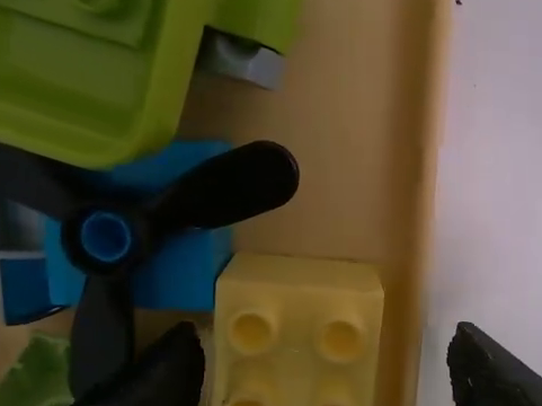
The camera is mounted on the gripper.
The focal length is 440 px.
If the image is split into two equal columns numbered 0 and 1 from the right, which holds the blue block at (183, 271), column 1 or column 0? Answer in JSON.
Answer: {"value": "column 1"}
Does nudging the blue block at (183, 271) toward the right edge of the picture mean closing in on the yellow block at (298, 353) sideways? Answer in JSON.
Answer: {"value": "yes"}
